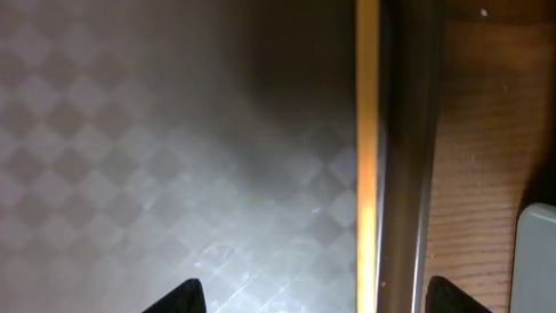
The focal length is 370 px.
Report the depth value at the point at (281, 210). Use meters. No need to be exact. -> 0.15 meters
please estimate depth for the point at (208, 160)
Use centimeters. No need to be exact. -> 15 centimeters
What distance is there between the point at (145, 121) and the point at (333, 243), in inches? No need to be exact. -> 3 inches
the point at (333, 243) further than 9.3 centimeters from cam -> yes
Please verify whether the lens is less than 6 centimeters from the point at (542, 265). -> no
